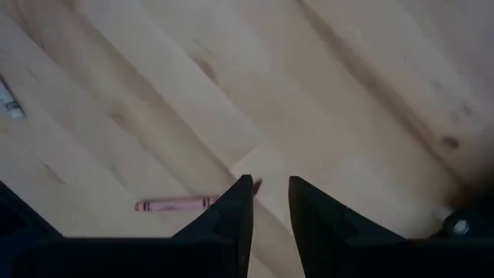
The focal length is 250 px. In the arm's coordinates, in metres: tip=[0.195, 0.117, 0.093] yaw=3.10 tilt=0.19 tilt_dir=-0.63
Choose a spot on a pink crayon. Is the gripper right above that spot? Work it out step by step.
Pink crayon: pixel (186, 203)
Going straight down, the gripper lands at: (281, 131)
Error right in the picture ≈ -0.087 m
Error up in the picture ≈ -0.074 m
Picture right, in the arm's axes = (cos(yaw), sin(yaw)) = (cos(3.10), sin(3.10)) = (-0.999, 0.042)
Picture up, in the arm's axes = (-sin(yaw), cos(yaw)) = (-0.042, -0.999)
Move = error right × picture right + error up × picture up = -0.087 × (-0.999, 0.042) + (-0.074) × (-0.042, -0.999) = (0.090, 0.070) m
New position = tip + move = (0.195, 0.117) + (0.090, 0.070) = (0.285, 0.187) m
Length of the move = √(0.090² + 0.070²) = 0.114 m
Lined up (within 0.02 m)? 0.114 ≥ 0.02, so no
